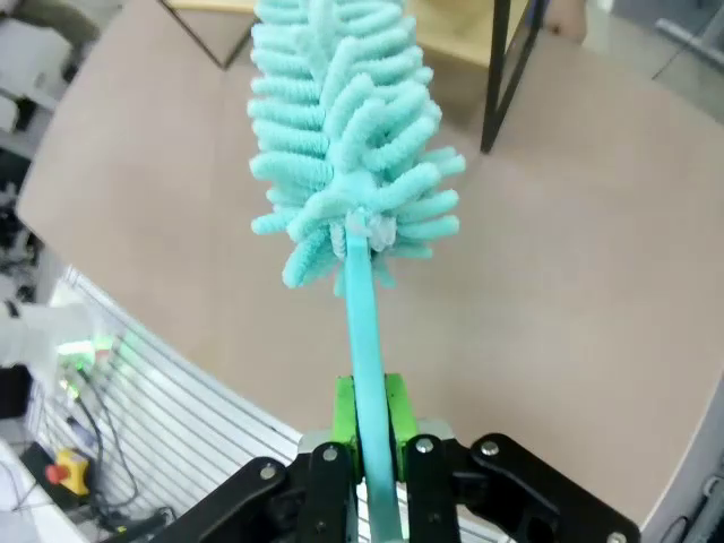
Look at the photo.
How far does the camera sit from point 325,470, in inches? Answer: Close to 3.7in.
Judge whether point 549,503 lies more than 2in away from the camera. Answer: Yes.
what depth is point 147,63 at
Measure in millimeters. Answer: The depth is 585mm.
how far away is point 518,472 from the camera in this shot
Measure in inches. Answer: Approximately 3.4in.
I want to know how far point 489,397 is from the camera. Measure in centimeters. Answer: 39.8cm, roughly.
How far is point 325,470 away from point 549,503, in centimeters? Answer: Close to 5.4cm.
